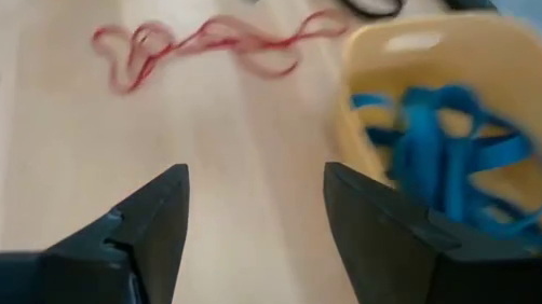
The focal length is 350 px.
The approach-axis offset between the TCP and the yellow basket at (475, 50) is 17 centimetres.
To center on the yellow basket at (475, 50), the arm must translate right.
